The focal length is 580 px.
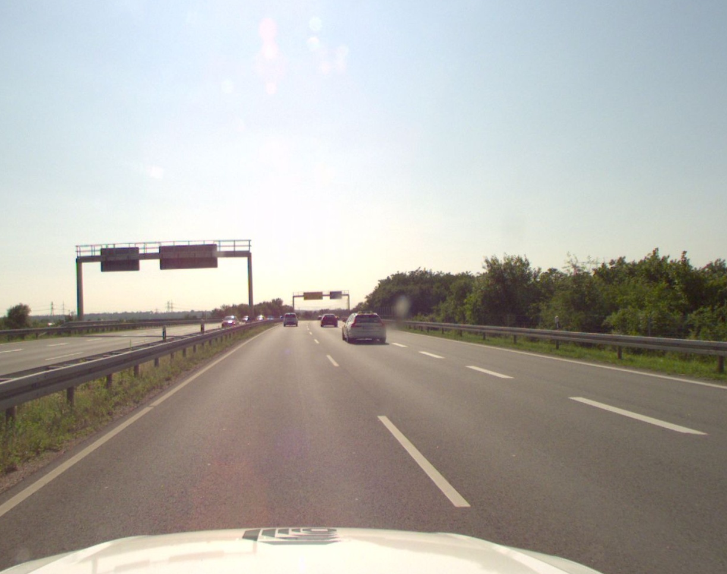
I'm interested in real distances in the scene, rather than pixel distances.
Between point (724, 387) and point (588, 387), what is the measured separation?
8.83ft

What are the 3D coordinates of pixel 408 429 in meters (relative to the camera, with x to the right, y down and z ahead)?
(0.53, 1.83, 7.58)

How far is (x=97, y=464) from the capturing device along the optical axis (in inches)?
215

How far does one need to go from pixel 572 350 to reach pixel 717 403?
11.0m

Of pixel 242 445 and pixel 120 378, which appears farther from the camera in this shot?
pixel 120 378

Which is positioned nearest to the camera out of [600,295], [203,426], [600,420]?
[203,426]

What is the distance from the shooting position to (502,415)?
890 centimetres

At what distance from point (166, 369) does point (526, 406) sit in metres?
8.39

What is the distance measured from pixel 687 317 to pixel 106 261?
43.8 m

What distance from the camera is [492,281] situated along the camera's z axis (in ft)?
114

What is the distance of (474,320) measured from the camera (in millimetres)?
37844

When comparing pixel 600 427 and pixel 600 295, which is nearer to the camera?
pixel 600 427

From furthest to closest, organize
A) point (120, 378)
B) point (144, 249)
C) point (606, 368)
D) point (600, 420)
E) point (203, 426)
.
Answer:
1. point (144, 249)
2. point (606, 368)
3. point (120, 378)
4. point (600, 420)
5. point (203, 426)

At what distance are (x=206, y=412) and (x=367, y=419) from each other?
252cm

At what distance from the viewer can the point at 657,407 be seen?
968 cm

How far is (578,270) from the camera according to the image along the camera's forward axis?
24.8 metres

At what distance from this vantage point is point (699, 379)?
1408 centimetres

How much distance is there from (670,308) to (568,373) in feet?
25.7

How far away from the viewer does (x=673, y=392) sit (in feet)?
38.5

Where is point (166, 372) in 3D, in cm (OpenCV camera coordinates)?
(-486, 204, 1342)

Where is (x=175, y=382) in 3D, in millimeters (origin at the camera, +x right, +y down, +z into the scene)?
(-4314, 2126, 12476)

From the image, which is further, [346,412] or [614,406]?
[614,406]

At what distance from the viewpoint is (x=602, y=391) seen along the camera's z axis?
11.5 m
